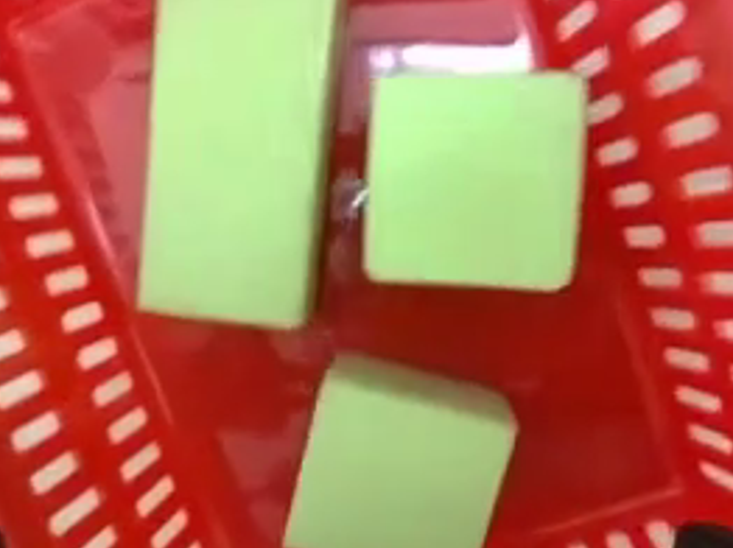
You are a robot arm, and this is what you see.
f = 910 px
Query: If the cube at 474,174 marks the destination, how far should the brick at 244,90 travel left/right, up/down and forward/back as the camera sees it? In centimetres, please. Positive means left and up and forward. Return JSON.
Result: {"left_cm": -3.2, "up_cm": -1.5, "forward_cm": -1.0}
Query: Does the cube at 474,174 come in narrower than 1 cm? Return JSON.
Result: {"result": false}
